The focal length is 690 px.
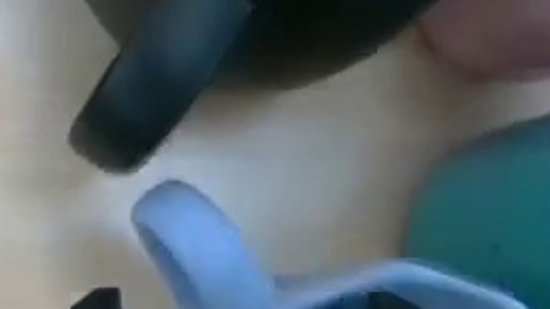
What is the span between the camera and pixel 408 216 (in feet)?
0.825

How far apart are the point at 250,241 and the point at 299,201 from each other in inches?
0.87

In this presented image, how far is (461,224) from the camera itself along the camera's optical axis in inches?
8.53

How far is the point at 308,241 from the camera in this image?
238 mm

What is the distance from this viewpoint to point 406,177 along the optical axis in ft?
0.828

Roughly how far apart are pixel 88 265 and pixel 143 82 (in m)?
0.092

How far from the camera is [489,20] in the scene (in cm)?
23.9

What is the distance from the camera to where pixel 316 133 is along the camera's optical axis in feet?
0.795

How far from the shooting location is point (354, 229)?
244mm

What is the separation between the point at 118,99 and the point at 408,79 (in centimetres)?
14.1

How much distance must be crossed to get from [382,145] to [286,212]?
0.139 feet

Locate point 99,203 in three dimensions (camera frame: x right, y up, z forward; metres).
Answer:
(-0.055, -0.015, 0.213)

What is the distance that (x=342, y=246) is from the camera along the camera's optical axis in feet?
0.794

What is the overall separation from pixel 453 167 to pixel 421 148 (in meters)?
0.017

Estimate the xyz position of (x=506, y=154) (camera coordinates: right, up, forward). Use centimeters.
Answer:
(6.6, 0.0, 21.5)

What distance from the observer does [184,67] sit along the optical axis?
13.7 centimetres

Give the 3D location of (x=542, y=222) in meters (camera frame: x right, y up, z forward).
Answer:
(0.065, -0.017, 0.182)

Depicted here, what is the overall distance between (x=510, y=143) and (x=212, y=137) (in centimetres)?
9.1
